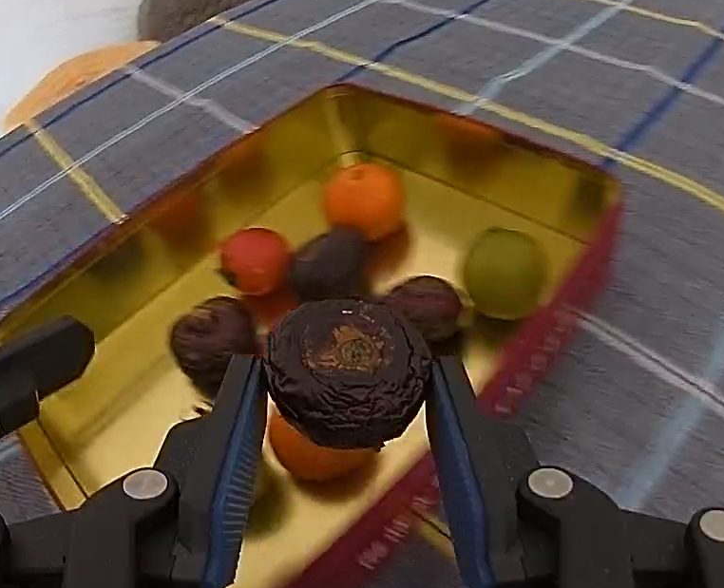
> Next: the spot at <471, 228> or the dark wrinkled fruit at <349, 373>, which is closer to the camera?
the dark wrinkled fruit at <349, 373>
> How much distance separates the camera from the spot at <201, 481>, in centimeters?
8 cm
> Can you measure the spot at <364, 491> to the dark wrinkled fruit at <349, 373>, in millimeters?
109 mm
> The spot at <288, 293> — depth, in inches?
11 in
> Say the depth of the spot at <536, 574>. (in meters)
0.07 m
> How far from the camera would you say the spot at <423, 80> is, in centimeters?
39 cm
